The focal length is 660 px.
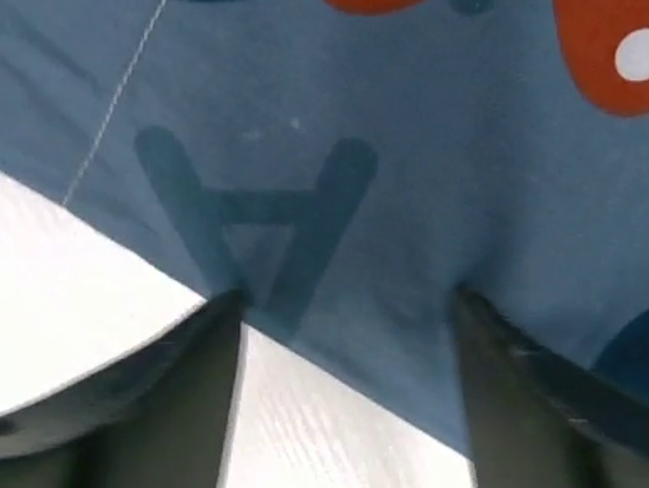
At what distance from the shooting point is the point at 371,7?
0.117 meters

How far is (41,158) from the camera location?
0.147 metres

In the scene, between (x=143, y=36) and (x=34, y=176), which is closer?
(x=143, y=36)

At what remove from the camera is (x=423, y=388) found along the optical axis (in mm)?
158

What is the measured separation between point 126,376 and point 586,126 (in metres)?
0.090

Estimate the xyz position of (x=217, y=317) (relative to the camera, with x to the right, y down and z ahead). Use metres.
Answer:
(-0.020, 0.014, 0.126)

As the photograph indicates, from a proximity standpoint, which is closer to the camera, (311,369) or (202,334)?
(202,334)

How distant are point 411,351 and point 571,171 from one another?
0.057 metres

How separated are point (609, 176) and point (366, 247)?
0.051 metres

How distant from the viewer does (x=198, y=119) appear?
13.5 cm

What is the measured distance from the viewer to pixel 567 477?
0.234 feet

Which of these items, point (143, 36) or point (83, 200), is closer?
point (143, 36)

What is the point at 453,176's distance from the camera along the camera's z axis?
0.126m

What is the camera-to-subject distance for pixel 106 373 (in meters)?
0.097

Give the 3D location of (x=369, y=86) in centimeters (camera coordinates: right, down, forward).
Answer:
(0.9, -3.0, 12.4)

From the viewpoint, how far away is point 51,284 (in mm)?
165

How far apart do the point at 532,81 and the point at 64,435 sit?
9.4cm

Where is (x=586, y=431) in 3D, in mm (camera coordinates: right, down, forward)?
(29, 21, 73)

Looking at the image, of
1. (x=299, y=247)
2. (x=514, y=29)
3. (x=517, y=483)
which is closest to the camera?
(x=517, y=483)

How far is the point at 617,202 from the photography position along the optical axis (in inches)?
4.72

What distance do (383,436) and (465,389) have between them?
42mm

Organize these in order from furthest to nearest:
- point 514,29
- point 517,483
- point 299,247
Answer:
point 299,247, point 514,29, point 517,483

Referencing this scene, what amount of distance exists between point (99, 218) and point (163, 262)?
1.7 centimetres
